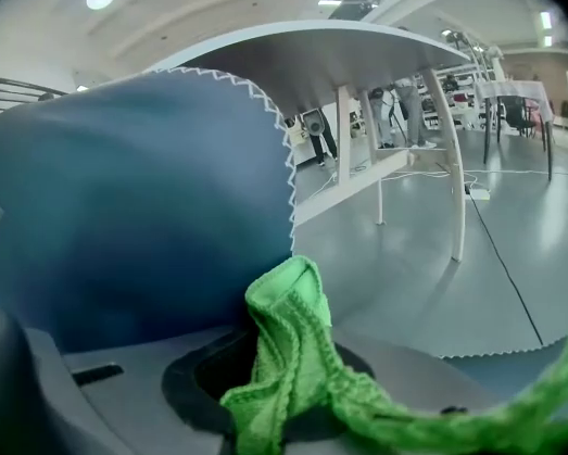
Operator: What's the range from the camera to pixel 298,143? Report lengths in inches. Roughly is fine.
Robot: 121 inches
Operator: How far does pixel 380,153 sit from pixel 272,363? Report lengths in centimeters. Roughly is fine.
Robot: 90 centimeters
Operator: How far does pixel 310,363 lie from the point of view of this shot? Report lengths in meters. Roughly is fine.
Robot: 0.06 meters
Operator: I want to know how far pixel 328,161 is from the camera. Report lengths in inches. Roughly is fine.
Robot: 117 inches
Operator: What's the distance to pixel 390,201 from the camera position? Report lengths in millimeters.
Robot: 1092 millimeters
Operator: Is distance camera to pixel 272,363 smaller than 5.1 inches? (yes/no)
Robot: yes
